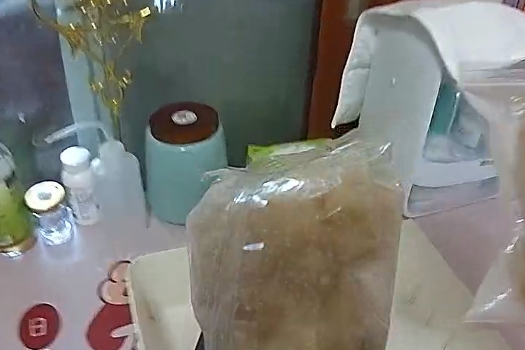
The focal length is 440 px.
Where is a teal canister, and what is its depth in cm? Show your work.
Location: (186, 146)
Edge pixels: (145, 165), (227, 160)
Size in pixels = sqrt((227 - 145)^2 + (165 - 160)^2) = 82 px
Actual size ≈ 10.1 cm
Distance = focal length * actual size / size in pixels = 440 * 10.1 / 82 = 54.2 cm
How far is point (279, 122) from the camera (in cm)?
67.7
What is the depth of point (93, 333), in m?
0.444
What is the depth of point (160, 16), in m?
0.490
